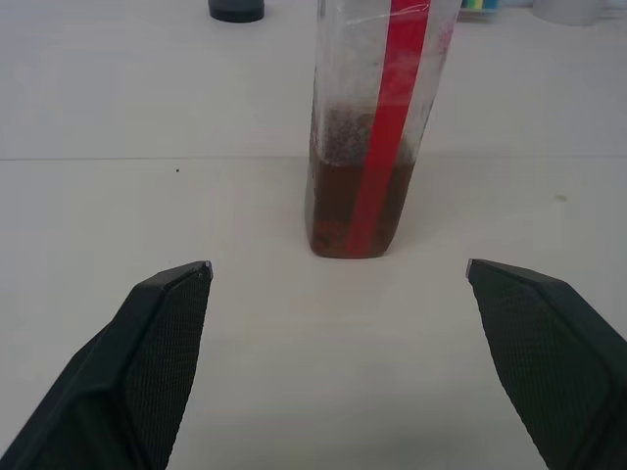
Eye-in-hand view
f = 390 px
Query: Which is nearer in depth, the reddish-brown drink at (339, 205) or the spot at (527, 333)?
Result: Going with the spot at (527, 333).
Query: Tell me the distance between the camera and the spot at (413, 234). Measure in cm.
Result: I'd estimate 20.9 cm.
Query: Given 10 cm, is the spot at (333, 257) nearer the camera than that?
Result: no
